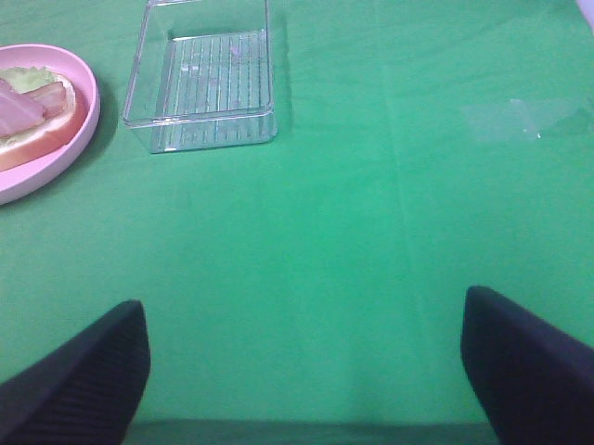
What distance is the bread slice from the robot's fingertips? Answer: The gap is 16.1 inches.
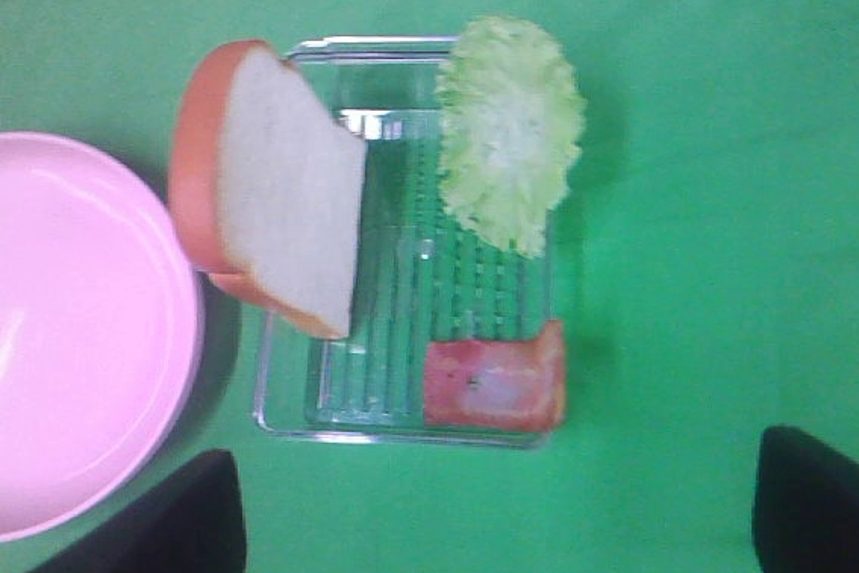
What distance is the plate seen at <99, 285> from the robot's fingertips? Answer: The gap is 13.5 inches.
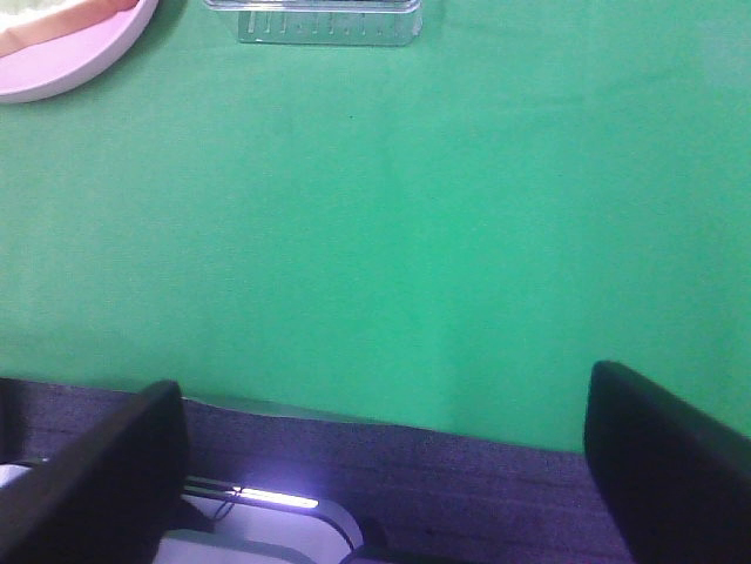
What distance is the plate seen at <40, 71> from the robot's fingertips? Answer: The gap is 15.2 inches.
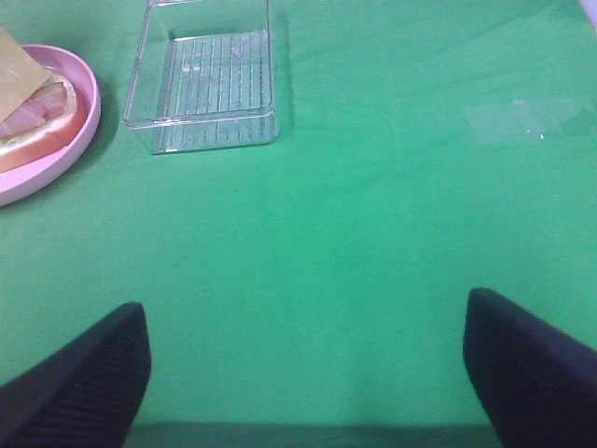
What distance is the plate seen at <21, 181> from the robot's fingertips? Answer: The gap is 14.4 inches.
